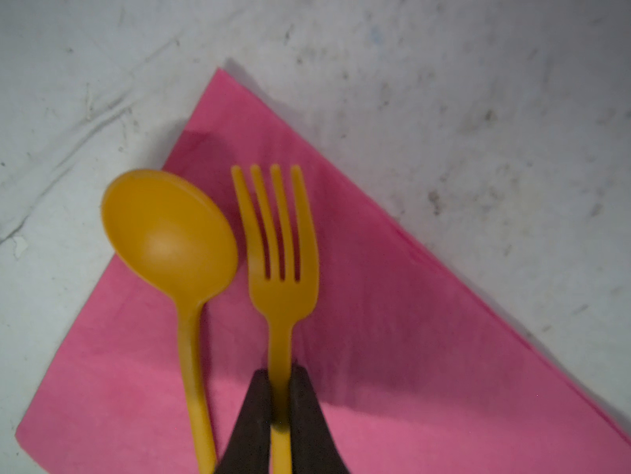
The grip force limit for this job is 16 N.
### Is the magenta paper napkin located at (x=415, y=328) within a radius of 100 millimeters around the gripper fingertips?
yes

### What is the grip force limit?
The grip force limit is 16 N.

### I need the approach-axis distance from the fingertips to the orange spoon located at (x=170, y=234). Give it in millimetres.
7 millimeters

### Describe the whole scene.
A yellow-orange spoon and a matching fork lie side by side on a pink napkin. The napkin rests on a pale, scuffed and stained surface. Dark gripper fingers reach in from the bottom edge, around the fork's handle.

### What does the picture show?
It shows a yellow-orange spoon and fork on a pink napkin, with dark gripper fingers at the fork's handle.

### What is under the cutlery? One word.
Napkin

